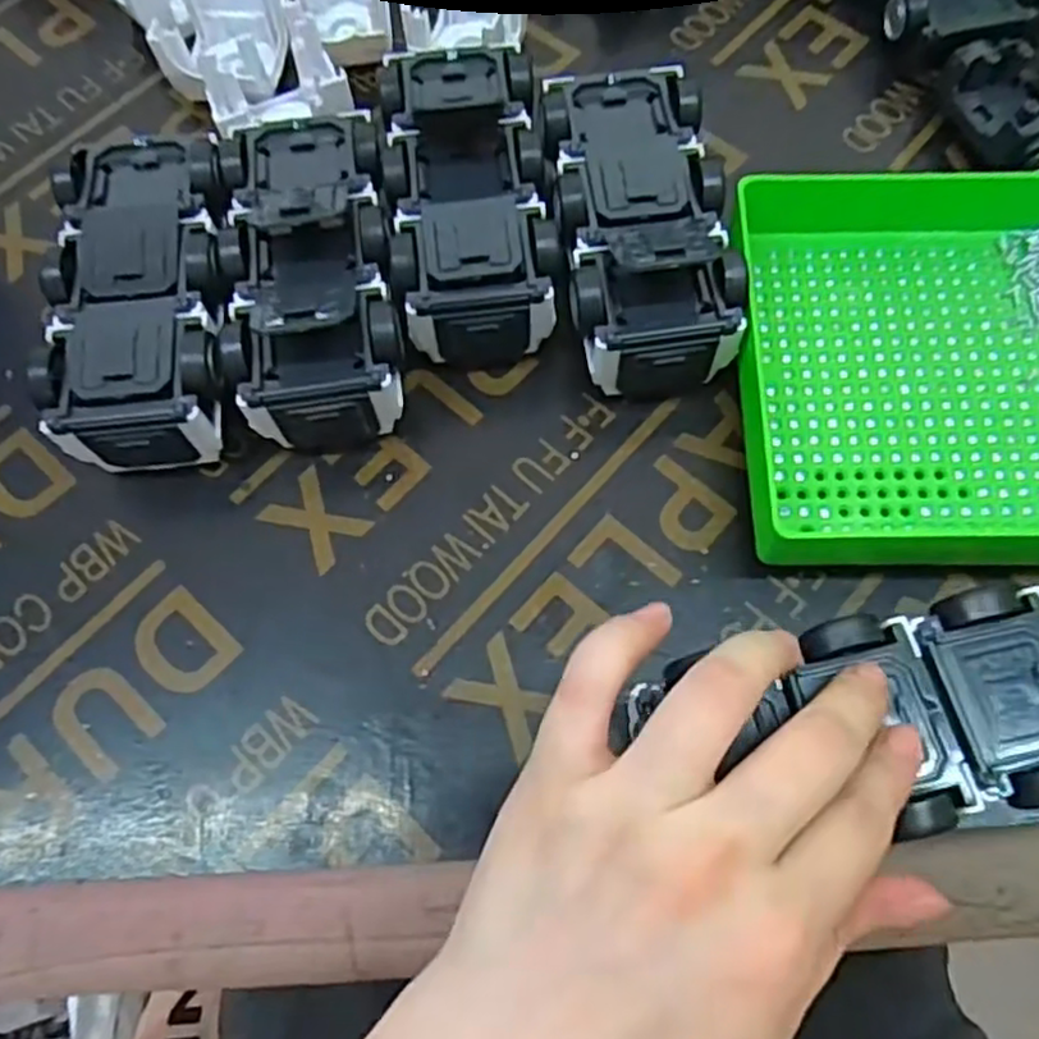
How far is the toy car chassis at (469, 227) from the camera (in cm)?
33.0
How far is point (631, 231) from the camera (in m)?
0.29
